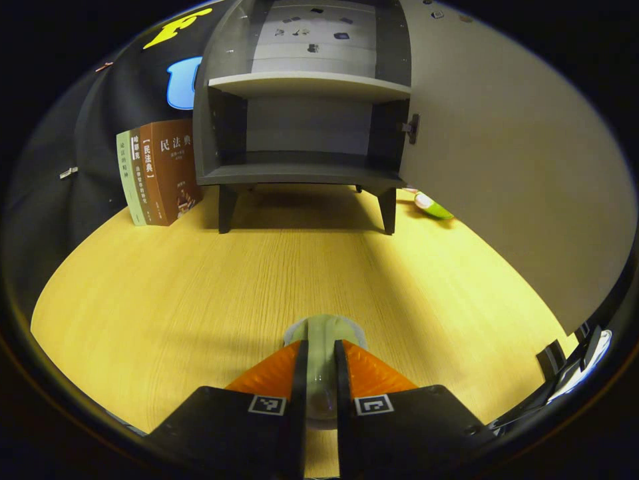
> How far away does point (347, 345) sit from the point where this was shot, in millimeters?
125 millimeters
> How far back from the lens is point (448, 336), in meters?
0.205 meters
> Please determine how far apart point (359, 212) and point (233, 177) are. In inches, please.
11.6 inches
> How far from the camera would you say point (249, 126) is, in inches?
18.8 inches
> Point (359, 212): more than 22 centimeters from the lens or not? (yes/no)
Yes
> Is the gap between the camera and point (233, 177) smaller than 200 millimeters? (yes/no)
No
